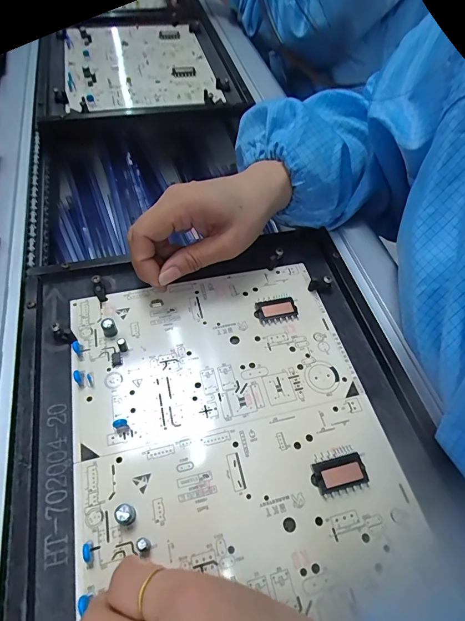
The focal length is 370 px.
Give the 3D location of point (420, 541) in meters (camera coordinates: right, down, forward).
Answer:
(0.114, 0.139, 0.224)

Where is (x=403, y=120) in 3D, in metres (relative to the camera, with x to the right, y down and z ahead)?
(0.135, -0.150, 0.294)

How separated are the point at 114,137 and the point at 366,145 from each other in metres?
0.35

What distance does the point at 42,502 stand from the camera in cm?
22.5

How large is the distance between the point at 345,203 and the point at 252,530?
0.920ft

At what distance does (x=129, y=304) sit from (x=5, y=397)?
0.364 ft

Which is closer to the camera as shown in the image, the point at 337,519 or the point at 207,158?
the point at 337,519

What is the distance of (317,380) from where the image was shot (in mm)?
282

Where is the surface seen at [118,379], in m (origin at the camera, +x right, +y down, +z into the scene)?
(-0.084, 0.050, 0.273)

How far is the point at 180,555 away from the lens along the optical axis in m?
0.21

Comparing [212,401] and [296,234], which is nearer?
[212,401]

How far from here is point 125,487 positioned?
23.3cm

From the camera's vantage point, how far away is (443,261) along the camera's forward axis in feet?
0.79

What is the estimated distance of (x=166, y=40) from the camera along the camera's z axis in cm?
59.5

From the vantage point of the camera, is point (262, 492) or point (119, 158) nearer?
point (262, 492)

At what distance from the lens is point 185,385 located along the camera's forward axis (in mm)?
274

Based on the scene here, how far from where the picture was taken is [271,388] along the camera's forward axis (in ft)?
0.91

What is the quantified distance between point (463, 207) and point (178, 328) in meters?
0.21

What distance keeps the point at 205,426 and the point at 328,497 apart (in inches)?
3.58

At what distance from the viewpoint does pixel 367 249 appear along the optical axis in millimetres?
354

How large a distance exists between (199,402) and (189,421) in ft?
0.05

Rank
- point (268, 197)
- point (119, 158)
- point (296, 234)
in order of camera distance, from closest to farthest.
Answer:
point (268, 197)
point (296, 234)
point (119, 158)

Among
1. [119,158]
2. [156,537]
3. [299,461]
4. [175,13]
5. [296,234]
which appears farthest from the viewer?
[175,13]
